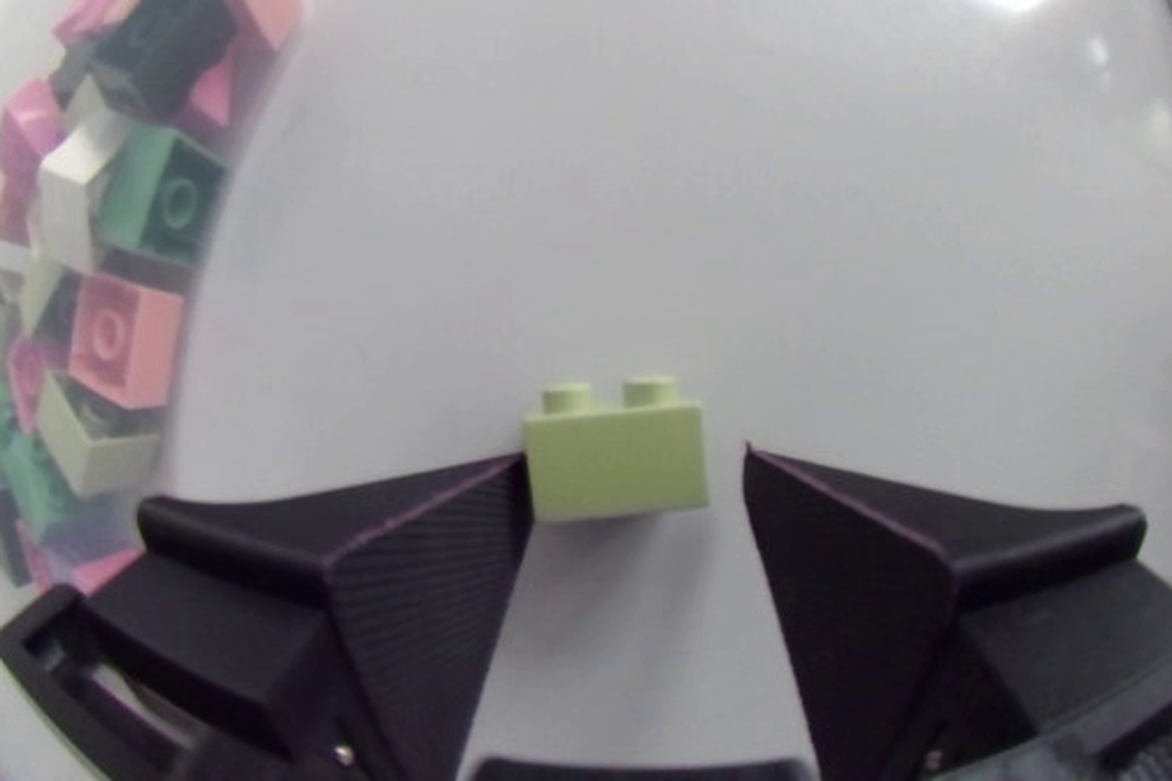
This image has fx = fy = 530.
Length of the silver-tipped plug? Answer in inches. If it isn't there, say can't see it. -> can't see it
